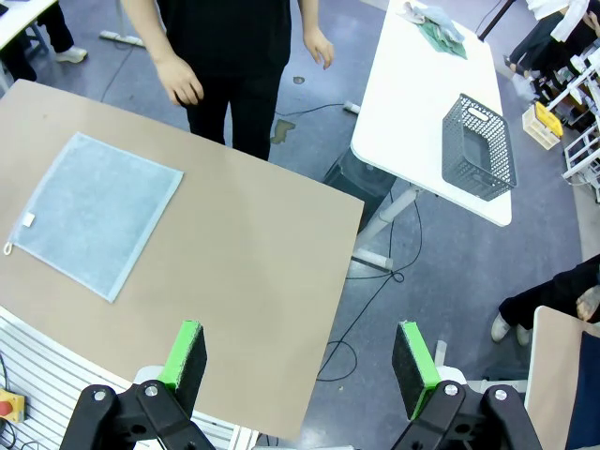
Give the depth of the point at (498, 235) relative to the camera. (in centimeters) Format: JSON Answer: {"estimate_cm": 208.2}
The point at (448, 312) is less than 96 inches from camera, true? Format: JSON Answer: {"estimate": true}
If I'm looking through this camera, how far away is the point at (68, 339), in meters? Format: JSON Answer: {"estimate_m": 0.577}
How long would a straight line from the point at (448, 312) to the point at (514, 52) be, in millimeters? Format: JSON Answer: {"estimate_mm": 3398}
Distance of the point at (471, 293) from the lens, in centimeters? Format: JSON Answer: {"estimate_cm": 186.5}
